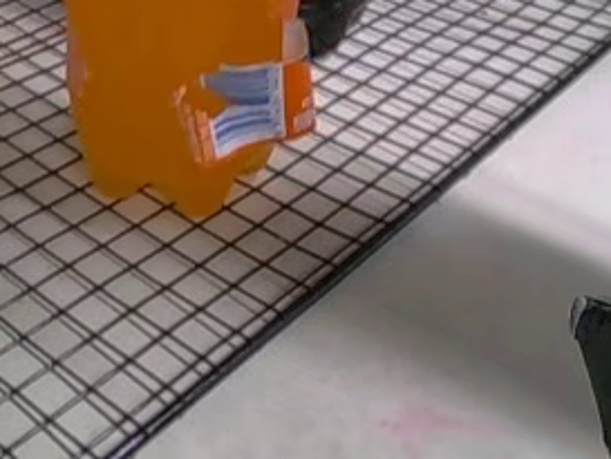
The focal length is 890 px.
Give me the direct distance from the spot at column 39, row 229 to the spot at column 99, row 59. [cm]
around 5.5 cm
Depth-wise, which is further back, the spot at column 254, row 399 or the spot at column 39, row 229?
the spot at column 39, row 229
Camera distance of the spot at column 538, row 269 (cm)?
around 25.4 cm
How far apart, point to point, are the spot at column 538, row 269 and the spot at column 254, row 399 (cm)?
around 9.4 cm
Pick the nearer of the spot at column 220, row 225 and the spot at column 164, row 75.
the spot at column 164, row 75
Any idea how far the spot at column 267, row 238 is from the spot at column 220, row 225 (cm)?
around 1.4 cm
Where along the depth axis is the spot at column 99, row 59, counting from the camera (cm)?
around 22.4 cm
